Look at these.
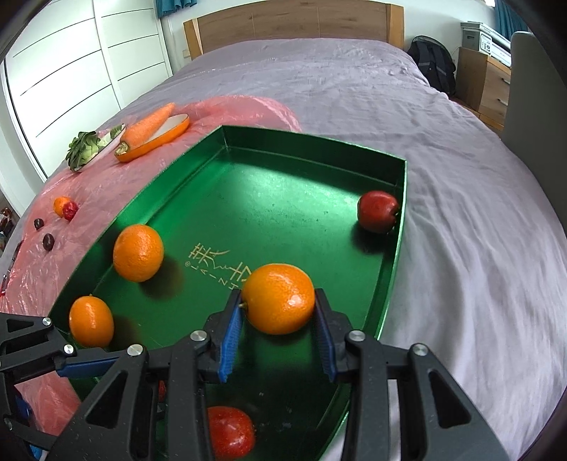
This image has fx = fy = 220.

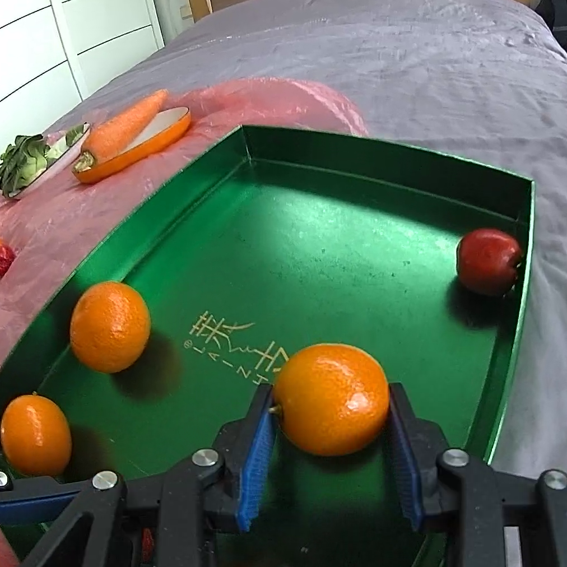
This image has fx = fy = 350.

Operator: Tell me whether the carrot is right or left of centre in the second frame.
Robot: Left.
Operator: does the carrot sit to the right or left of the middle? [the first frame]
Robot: Left.
